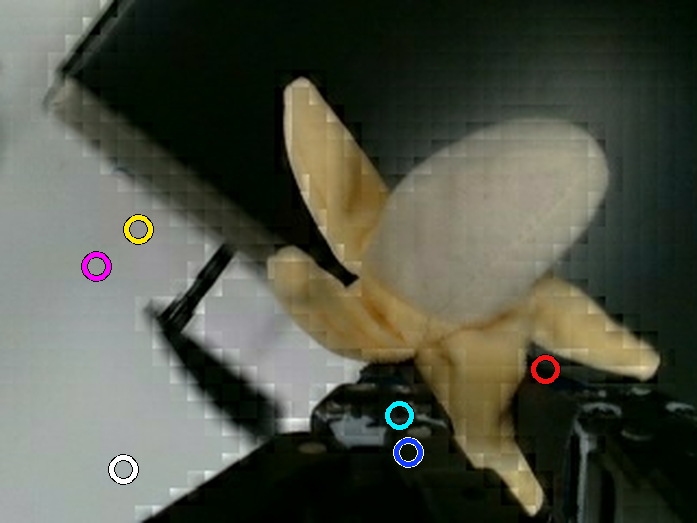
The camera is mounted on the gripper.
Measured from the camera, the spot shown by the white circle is forty-seven centimetres away.
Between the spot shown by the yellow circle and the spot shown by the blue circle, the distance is forty-one centimetres.
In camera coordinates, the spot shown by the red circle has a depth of fifteen centimetres.
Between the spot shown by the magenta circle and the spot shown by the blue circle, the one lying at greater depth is the spot shown by the magenta circle.
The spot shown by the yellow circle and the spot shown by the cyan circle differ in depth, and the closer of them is the spot shown by the cyan circle.
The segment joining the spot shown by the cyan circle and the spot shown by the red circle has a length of five centimetres.
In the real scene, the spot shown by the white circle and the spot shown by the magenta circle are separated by fifteen centimetres, point to point.
